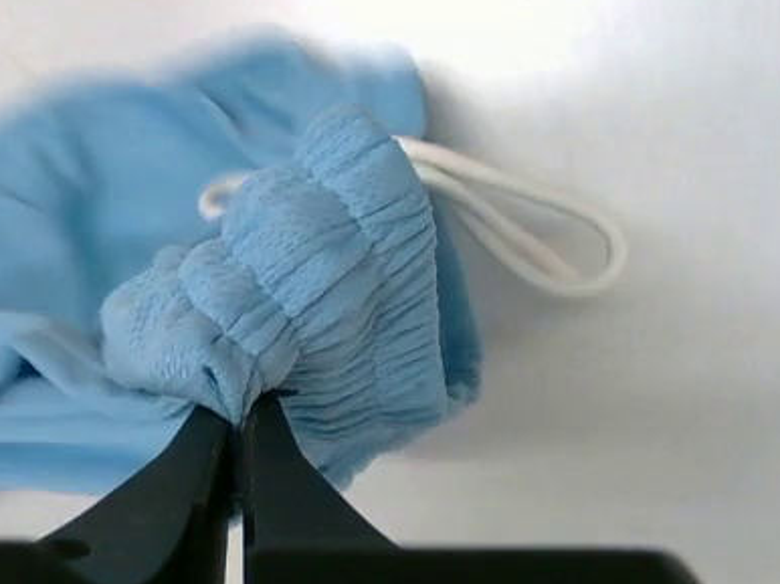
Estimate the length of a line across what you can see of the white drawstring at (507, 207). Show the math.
True size ≈ 3.5 cm
Opposite edges: (487, 247), (522, 179)
Size in pixels = √((522 − 487)² + (247 − 179)²) = 76 px
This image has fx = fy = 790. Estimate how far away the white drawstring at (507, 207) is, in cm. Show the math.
Depth = focal length × true size ÷ size in pixels = 790 × 3.5 ÷ 76 = 36.4 cm
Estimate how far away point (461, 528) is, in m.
0.399
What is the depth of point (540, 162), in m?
0.360
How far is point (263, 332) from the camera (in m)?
0.142
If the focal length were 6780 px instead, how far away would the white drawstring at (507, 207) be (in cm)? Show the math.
Depth = focal length × true size ÷ size in pixels = 6780 × 3.5 ÷ 76 = 312.2 cm
